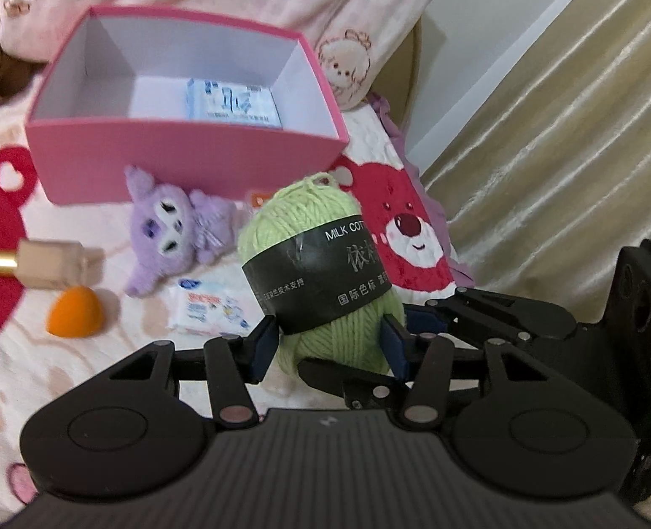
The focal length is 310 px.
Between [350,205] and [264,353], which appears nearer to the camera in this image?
[264,353]

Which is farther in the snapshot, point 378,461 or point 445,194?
point 445,194

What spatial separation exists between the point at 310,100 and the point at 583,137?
2.038 ft

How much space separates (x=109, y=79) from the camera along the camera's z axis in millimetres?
284

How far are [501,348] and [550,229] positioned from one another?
0.712 m

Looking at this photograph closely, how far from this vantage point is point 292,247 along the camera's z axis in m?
0.144

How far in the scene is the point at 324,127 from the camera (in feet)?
1.039

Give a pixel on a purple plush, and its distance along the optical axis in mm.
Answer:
[171,230], 236 mm

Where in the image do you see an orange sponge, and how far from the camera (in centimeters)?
[74, 314], 17.3 centimeters

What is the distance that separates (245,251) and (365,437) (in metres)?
0.121

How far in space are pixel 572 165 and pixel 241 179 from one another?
2.276ft

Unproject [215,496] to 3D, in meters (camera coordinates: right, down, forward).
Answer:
(-0.019, 0.039, 0.040)

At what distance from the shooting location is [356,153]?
456 mm

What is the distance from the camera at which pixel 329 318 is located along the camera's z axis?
147 mm

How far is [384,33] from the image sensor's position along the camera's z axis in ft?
1.279

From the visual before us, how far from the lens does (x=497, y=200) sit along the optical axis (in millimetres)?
692

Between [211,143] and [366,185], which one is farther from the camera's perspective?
[366,185]

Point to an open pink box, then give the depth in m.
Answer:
(189, 158), 0.236 m

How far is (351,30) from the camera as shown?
14.63 inches

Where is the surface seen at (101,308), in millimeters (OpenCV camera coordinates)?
(-178, 36, 202)
